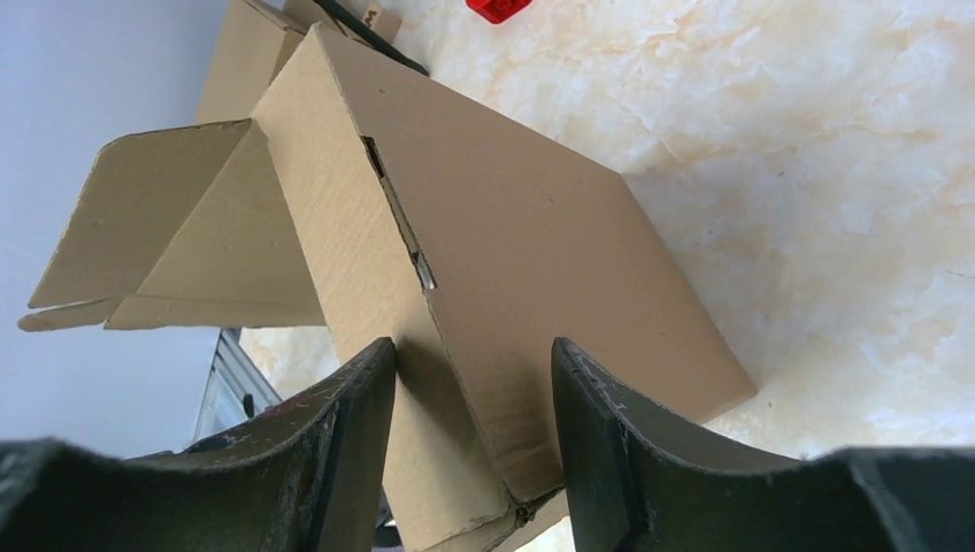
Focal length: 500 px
How far must I translate sideways so my jaws align with the cardboard seen at (468,242)?
Around 0.3cm to the left.
Would a 2cm advance of the TCP along its approach vector fall short of the cardboard seen at (468,242)? Return a boolean.
true
